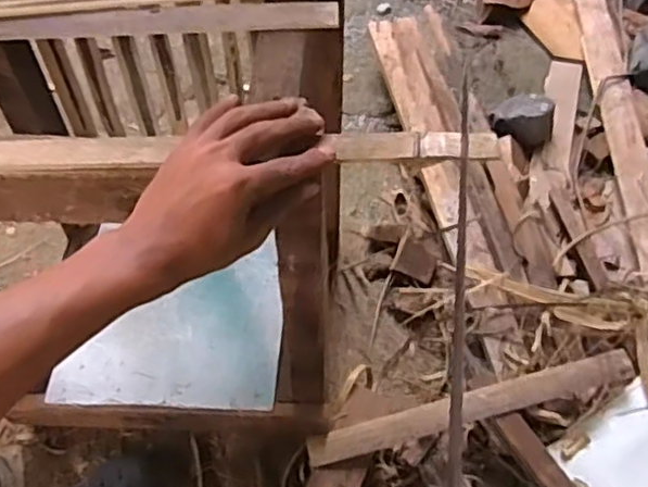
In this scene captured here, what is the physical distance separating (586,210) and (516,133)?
18.5 centimetres

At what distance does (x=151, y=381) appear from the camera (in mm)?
883

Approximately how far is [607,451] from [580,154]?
1.789 feet

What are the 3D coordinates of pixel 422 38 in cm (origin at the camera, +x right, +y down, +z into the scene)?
(18.9, -39.2, 133.6)

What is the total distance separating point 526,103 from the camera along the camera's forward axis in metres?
1.205

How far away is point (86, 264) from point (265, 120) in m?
0.150

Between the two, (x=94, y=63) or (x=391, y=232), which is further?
(x=391, y=232)

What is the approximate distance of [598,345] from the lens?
2.981 feet

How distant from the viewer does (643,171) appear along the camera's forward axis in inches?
44.12

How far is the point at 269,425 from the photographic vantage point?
874mm

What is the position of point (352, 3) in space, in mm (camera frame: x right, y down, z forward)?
(62, -524, 1529)

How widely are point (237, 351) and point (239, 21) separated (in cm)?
45.4

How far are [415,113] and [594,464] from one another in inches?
25.60

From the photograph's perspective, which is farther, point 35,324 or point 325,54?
point 325,54

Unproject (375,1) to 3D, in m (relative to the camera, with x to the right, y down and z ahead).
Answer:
(0.111, -0.525, 1.518)

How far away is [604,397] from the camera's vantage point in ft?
2.838

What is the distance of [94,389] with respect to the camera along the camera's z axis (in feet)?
2.865

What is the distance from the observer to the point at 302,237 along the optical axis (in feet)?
1.876

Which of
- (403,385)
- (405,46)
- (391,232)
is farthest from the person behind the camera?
(405,46)

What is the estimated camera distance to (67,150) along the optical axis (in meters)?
0.501

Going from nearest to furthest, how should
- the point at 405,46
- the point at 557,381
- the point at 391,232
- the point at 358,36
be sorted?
the point at 557,381 < the point at 391,232 < the point at 405,46 < the point at 358,36

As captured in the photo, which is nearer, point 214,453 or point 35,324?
point 35,324

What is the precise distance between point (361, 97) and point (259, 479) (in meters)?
0.763
